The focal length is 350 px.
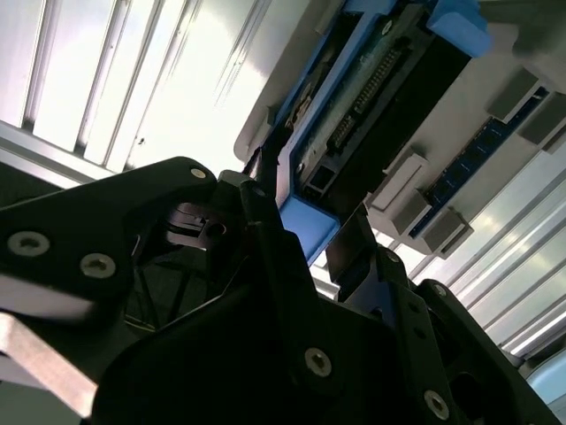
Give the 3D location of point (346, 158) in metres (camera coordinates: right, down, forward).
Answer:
(0.022, -0.017, 0.117)

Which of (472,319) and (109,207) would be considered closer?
(109,207)

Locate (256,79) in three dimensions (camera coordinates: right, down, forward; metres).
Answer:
(-0.018, -0.095, 0.254)

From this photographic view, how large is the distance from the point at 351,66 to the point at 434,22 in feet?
0.133

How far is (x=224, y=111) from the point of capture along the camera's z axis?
26.6 cm

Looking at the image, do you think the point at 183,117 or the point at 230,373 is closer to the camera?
the point at 230,373

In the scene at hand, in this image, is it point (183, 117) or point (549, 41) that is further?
point (183, 117)

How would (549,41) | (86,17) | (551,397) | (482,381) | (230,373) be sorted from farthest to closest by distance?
(551,397)
(86,17)
(549,41)
(482,381)
(230,373)

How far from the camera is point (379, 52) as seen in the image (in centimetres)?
10.9

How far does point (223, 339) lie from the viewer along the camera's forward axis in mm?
68

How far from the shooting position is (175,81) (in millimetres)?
256

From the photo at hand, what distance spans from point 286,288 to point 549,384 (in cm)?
45.9

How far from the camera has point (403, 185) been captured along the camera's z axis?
28.0cm

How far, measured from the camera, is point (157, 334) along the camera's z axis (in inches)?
2.53

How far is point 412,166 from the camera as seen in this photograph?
0.271m

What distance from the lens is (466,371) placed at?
0.299 ft

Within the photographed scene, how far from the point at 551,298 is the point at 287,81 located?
351 mm

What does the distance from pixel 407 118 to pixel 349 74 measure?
0.103 feet

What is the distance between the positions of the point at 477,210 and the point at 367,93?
0.243 metres

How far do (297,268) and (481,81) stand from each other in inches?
9.42

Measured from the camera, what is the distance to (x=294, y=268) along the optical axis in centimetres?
8.3

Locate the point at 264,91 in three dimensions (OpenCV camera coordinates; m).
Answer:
(-0.012, -0.087, 0.256)

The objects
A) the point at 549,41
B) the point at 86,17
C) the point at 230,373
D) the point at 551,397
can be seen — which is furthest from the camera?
the point at 551,397
